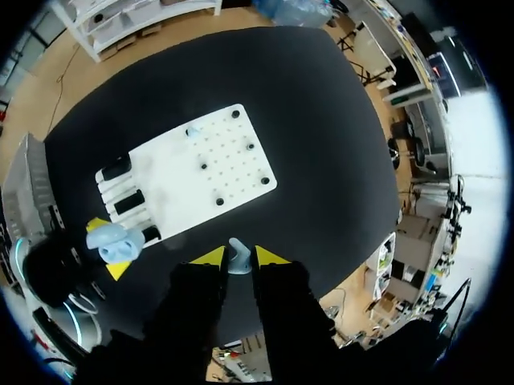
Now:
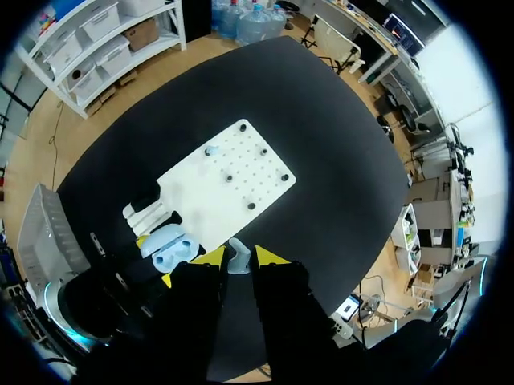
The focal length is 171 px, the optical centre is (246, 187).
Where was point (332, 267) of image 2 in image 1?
hidden
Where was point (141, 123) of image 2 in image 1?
[134, 85]
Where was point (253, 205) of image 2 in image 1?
[221, 201]
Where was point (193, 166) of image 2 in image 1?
[170, 143]
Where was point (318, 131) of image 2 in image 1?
[319, 139]
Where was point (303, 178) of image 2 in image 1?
[285, 185]
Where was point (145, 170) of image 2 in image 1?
[125, 137]
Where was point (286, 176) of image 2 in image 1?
[267, 179]
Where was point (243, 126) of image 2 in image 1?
[236, 112]
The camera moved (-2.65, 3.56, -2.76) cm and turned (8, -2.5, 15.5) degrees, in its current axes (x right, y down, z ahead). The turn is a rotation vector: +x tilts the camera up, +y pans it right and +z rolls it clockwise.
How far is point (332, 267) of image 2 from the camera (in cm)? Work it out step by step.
Same point in image 1: hidden, so can't triangulate
Depth by eye ≈ 30.6 cm
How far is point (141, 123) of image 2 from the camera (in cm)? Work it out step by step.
Same point in image 1: (134, 85)
Lens distortion: too large to triangulate
Depth by eye ≈ 28.6 cm
